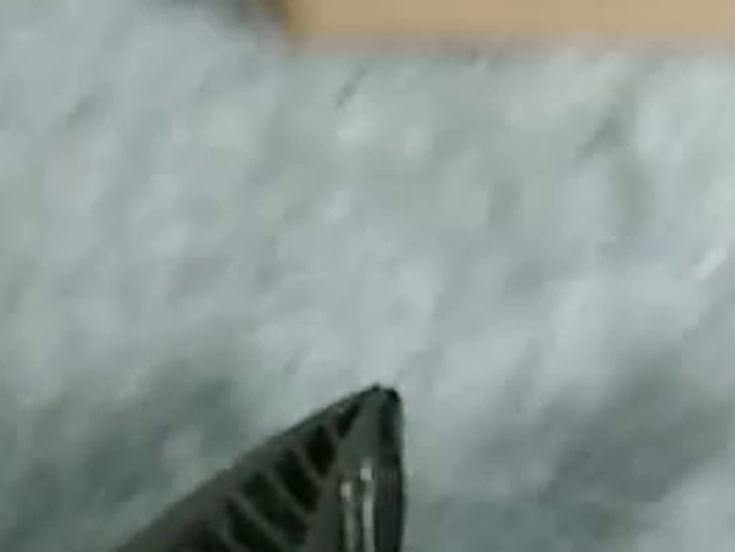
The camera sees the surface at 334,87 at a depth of 15.8 centimeters.
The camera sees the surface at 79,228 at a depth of 15.7 centimeters.
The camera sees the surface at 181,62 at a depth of 16.1 centimeters.
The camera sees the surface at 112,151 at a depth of 15.9 centimeters.
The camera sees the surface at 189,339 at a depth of 15.2 centimeters.
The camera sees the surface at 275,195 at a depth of 15.5 centimeters.
